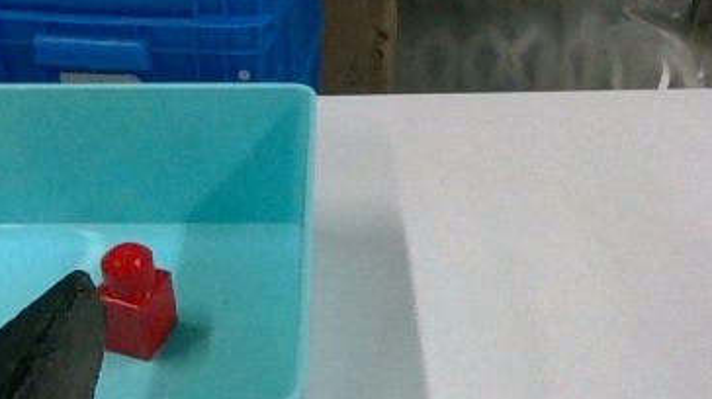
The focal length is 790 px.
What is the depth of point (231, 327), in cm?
42.7
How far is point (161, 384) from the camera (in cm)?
39.2
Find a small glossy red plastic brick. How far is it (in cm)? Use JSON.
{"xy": [137, 290], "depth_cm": 39.2}
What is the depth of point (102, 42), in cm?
68.7
